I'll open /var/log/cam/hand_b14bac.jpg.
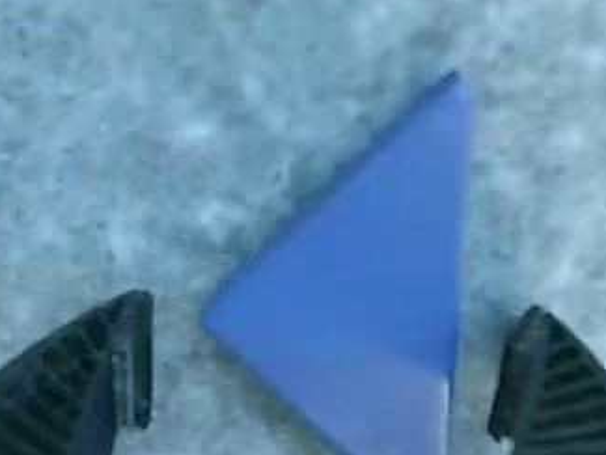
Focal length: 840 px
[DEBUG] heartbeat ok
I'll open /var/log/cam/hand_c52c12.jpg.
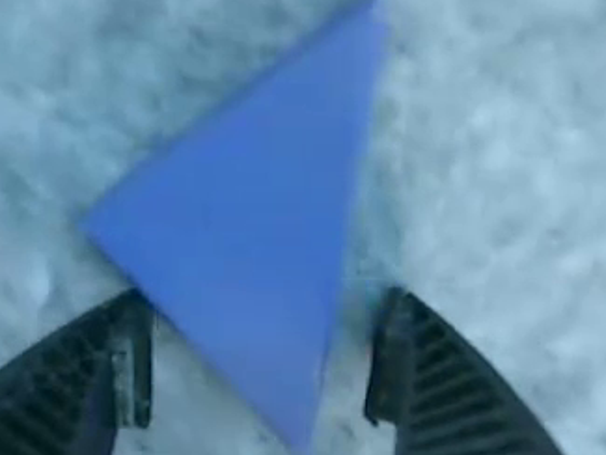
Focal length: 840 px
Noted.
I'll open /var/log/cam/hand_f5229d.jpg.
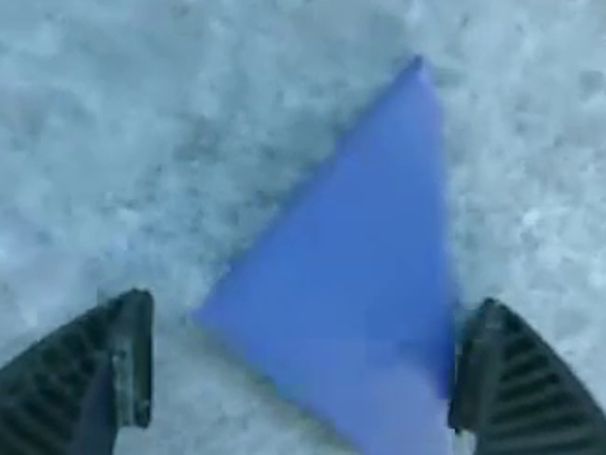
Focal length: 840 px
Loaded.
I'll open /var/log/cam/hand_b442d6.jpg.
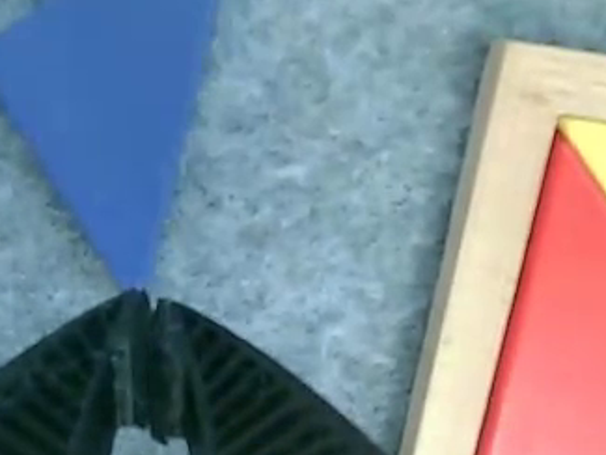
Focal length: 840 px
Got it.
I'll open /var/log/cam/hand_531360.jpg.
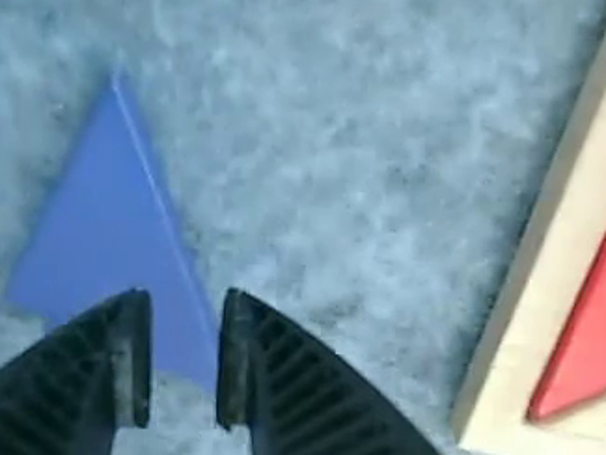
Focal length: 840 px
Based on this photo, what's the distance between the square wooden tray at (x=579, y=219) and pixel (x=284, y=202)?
About 2.0 inches apart.

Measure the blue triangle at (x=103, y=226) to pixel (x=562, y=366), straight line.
About 3.5 inches apart.

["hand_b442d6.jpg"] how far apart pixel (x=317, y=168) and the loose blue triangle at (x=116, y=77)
Roughly 1.4 inches.

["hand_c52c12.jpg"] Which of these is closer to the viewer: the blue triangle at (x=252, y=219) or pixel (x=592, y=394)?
The blue triangle at (x=252, y=219) is closest.

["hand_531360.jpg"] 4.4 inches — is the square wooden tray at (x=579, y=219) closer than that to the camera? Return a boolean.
False

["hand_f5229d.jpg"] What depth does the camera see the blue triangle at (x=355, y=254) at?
Roughly 4.5 inches from the viewpoint.

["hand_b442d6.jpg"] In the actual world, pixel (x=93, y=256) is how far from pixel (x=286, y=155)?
Straight line: 1.4 inches.

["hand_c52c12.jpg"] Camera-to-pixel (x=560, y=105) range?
The camera is 4.4 inches from pixel (x=560, y=105).

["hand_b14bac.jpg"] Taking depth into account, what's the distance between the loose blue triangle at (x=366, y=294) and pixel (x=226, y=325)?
I'd say 0.8 inches.

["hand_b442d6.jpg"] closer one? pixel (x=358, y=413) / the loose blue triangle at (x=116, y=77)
Looks like the loose blue triangle at (x=116, y=77).

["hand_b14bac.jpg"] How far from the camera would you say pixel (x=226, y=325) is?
Looks like 4.5 inches.

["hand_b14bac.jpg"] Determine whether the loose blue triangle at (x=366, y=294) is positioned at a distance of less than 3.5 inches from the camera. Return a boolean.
False

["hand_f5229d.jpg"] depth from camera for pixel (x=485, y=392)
4.2 inches from the camera.

